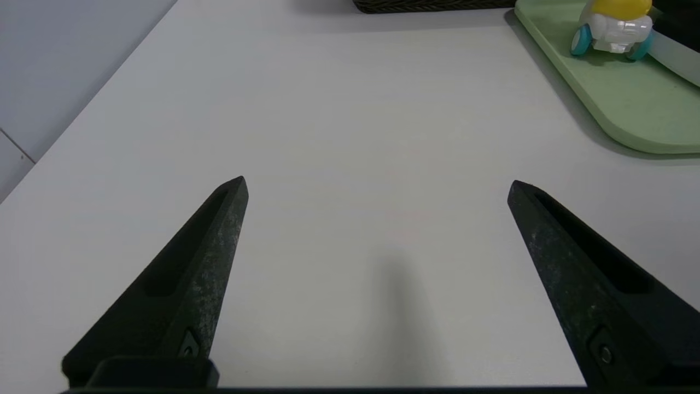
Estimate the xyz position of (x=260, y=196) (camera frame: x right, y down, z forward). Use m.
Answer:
(-0.058, -0.002, 0.232)

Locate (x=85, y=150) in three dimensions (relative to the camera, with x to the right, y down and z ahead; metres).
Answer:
(-0.210, -0.039, 0.277)

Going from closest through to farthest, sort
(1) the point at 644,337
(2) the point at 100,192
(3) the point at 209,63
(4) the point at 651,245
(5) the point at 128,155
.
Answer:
1. (1) the point at 644,337
2. (4) the point at 651,245
3. (2) the point at 100,192
4. (5) the point at 128,155
5. (3) the point at 209,63

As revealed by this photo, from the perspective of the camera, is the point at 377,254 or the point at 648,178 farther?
the point at 648,178

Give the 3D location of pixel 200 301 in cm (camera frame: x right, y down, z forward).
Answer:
(-3.5, 2.4, 8.1)

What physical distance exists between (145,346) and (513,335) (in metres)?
0.156

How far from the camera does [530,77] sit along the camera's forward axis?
309mm

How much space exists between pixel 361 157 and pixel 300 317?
4.75 inches

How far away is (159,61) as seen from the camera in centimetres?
37.3

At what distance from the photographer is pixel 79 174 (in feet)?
0.846

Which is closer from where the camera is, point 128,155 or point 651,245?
point 651,245

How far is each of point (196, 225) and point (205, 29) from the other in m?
0.411

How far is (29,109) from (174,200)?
0.163 m

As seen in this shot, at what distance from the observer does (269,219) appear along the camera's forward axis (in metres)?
0.218

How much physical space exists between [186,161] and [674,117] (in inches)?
14.25

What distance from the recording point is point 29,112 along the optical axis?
0.919 ft

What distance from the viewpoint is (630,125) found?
0.837ft

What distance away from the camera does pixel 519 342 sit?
161 millimetres

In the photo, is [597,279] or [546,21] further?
[546,21]

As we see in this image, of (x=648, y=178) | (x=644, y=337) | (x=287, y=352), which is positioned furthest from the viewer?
(x=648, y=178)

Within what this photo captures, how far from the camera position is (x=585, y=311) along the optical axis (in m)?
0.083

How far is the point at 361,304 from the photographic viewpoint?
0.585 ft

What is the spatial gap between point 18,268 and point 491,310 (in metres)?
0.267
